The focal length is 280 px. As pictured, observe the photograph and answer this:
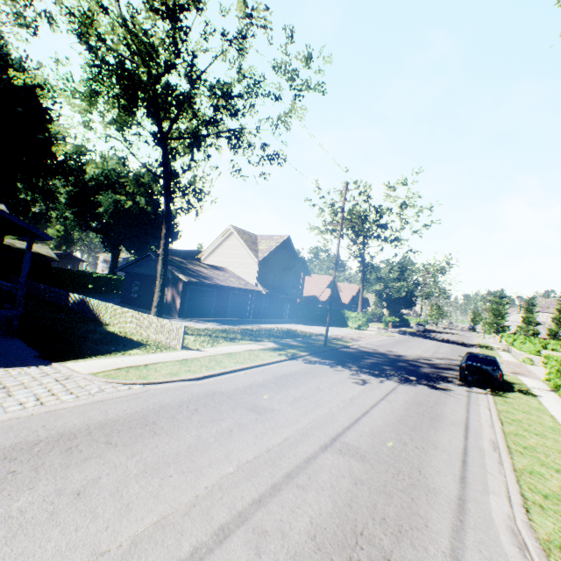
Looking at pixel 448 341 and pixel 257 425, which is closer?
pixel 257 425

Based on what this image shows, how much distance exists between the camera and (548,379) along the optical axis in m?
17.6

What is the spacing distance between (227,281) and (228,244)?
28.9 feet

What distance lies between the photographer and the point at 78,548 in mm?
3445

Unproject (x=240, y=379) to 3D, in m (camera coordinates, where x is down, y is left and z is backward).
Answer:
(3.79, 1.52, -10.67)

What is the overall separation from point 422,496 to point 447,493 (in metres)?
0.64

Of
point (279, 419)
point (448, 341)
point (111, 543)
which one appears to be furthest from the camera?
point (448, 341)

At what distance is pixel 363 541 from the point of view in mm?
4117

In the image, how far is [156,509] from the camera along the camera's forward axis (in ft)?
13.7

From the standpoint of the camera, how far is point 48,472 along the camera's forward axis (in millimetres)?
4590

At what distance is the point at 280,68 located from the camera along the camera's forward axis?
1532cm

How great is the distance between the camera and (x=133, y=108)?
1617 centimetres

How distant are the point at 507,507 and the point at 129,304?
3169 cm

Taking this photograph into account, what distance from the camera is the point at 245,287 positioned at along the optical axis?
30.6 meters

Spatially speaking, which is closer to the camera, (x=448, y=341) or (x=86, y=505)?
(x=86, y=505)

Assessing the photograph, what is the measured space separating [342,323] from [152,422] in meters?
35.1

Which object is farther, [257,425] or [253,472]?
[257,425]

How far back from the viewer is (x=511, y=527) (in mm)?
4879

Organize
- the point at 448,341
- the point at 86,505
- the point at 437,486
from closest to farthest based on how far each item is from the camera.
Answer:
the point at 86,505
the point at 437,486
the point at 448,341

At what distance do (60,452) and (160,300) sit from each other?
512 inches

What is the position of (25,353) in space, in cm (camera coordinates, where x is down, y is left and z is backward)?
(266, 926, -1020)

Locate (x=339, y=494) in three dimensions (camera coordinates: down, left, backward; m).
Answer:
(3.86, -1.06, -5.05)

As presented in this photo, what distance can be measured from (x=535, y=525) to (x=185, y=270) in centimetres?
2598
